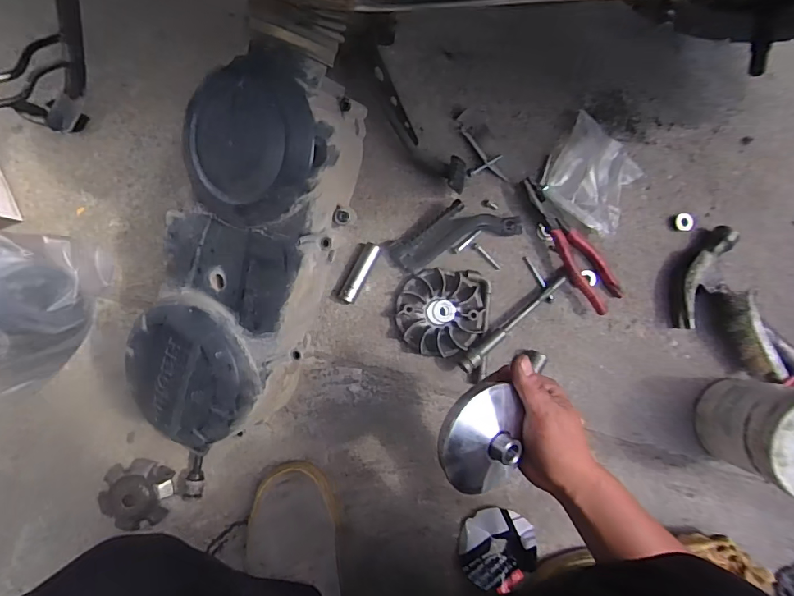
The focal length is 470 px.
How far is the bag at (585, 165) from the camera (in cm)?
62.1
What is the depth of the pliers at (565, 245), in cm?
62.6
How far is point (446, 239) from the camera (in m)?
0.589
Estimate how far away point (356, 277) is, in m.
0.587
